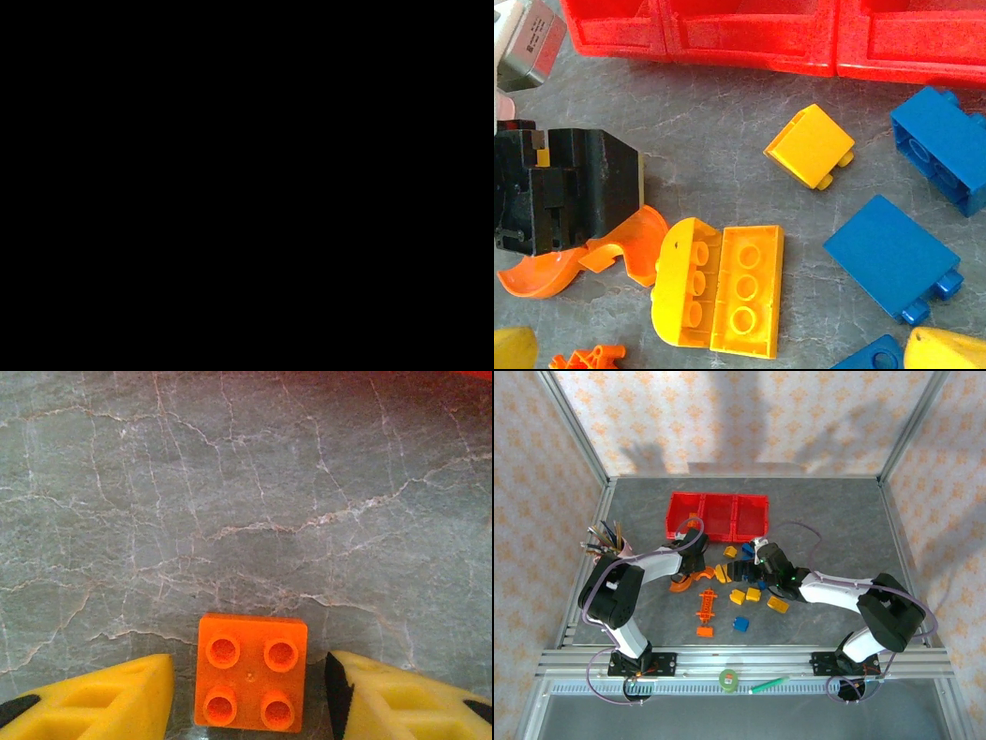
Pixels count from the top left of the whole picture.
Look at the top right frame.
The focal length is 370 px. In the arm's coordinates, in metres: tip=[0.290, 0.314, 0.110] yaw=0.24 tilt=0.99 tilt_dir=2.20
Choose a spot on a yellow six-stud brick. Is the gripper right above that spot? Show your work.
Yellow six-stud brick: pixel (717, 286)
Where the gripper would land: (823, 358)
Offset right in the picture ≈ -0.053 m
Offset up in the picture ≈ 0.038 m
Picture right, in the arm's axes = (cos(yaw), sin(yaw)) = (cos(0.24), sin(0.24)) = (0.971, 0.238)
Picture up, in the arm's axes = (-sin(yaw), cos(yaw)) = (-0.238, 0.971)
Move = offset right · picture right + offset up · picture up = -0.053 · (0.971, 0.238) + 0.038 · (-0.238, 0.971) = (-0.061, 0.024) m
Goal = tip + move = (0.290, 0.314) + (-0.061, 0.024) = (0.229, 0.338) m
Distance to move = √((-0.061)² + 0.024²) = 0.066 m
Lined up (within 0.02 m)? 0.066 ≥ 0.02, so no
